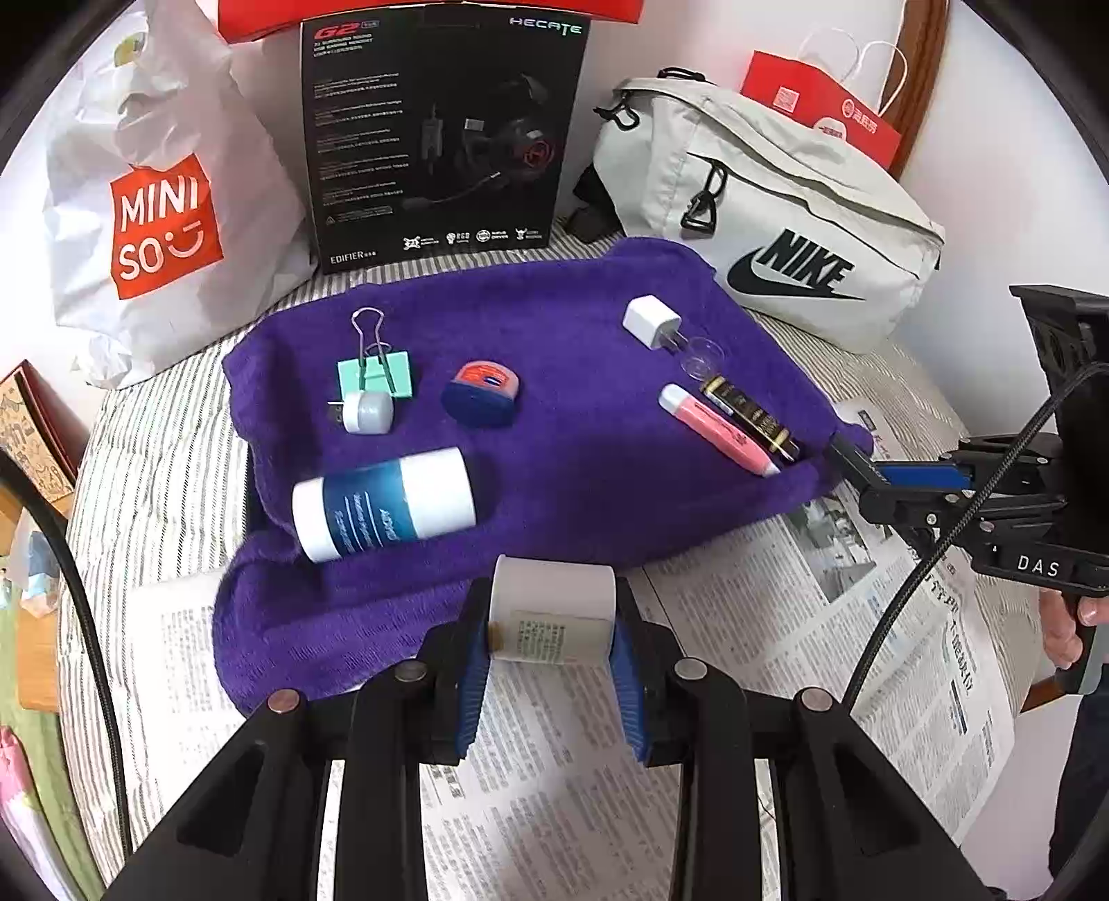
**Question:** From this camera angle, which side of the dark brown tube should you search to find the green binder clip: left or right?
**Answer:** Left

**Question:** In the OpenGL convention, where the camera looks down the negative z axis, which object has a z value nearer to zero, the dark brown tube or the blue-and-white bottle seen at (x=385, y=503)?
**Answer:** The blue-and-white bottle

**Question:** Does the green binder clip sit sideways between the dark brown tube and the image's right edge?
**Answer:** No

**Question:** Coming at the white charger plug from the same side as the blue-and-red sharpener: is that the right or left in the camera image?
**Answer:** Left

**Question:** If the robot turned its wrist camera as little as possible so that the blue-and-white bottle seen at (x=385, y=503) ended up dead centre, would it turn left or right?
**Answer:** Left

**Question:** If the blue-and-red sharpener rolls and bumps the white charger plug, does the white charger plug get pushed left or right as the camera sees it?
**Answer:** Right

